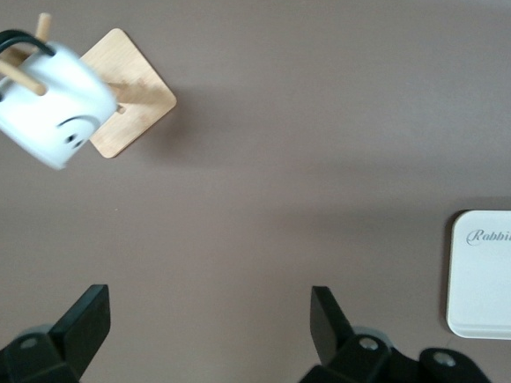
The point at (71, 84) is 11.3 inches above the table.
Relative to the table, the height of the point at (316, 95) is 0.0 inches.
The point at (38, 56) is 11.4 inches above the table.
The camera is 22.9 inches above the table.
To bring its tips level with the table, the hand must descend 16.8 inches.
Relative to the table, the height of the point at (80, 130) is 10.7 inches.
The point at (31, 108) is 11.8 inches above the table.
